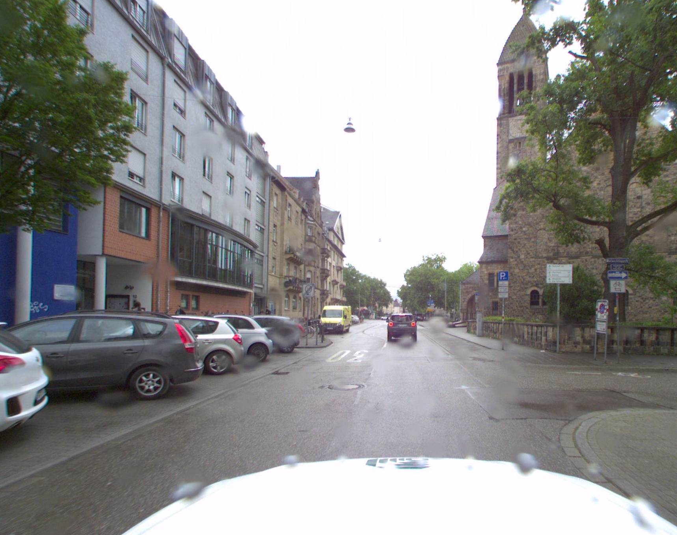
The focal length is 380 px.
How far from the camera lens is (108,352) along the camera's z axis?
7.01 meters

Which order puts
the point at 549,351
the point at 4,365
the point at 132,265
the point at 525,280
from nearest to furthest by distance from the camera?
the point at 4,365 → the point at 549,351 → the point at 132,265 → the point at 525,280

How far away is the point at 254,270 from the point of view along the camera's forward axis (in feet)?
127

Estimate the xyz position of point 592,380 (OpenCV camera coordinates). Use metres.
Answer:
(6.05, 2.64, 8.12)

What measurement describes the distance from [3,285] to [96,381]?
40.4 feet

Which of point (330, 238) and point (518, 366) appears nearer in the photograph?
point (518, 366)

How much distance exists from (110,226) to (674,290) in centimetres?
2741

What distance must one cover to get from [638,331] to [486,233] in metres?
31.1

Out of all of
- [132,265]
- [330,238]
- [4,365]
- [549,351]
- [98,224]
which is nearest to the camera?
[4,365]

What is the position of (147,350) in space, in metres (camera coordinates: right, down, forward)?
(-3.32, 1.50, 7.22)

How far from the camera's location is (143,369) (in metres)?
7.14

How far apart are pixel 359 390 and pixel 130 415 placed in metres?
3.99

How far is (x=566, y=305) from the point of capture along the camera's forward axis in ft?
90.8

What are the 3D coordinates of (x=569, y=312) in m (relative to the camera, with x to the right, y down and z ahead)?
(18.19, 3.41, 27.60)

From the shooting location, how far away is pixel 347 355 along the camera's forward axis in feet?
50.2

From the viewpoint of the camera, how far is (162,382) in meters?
7.24

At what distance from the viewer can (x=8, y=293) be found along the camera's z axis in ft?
53.1

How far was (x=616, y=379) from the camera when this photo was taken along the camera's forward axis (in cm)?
833

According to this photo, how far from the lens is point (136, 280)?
23.3 metres

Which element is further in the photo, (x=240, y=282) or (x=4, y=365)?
(x=240, y=282)

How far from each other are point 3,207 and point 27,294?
303 inches

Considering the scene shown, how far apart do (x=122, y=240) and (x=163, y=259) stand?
3333 millimetres
